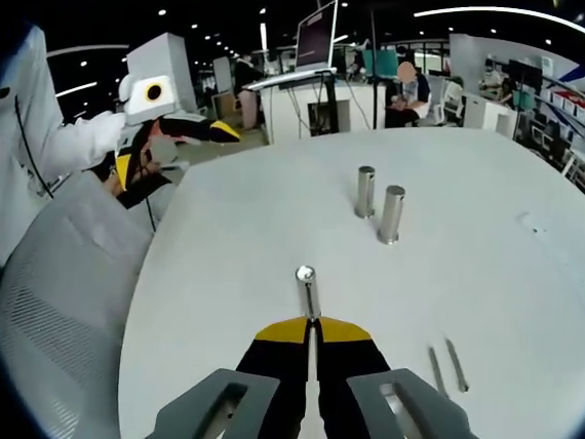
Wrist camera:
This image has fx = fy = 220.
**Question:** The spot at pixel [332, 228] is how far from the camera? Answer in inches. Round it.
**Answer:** Close to 10 in.

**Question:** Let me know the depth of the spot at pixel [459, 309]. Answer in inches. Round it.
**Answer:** 6 in.

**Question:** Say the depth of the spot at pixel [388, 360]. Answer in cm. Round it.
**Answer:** Estimated at 13 cm.

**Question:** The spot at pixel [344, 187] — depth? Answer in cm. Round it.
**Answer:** Roughly 33 cm.

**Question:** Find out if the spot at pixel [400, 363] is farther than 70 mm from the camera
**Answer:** Yes

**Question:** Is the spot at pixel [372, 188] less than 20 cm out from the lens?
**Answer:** No

